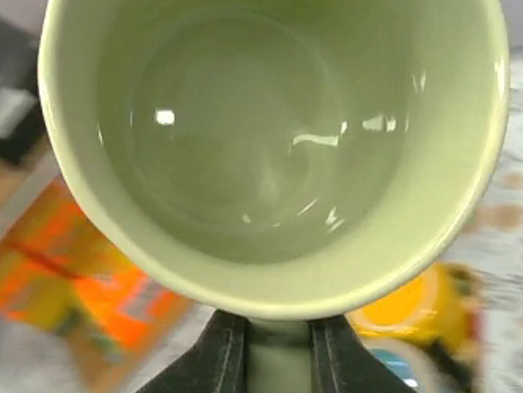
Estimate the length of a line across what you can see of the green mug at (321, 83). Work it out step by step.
Physical size ~ 8.6 cm
Endpoints: (40, 83), (506, 83)
Size in the image = 506 - 40 = 466 px
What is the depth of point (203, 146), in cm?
16.2
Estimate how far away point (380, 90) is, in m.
0.157
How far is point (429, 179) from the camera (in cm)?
13.7
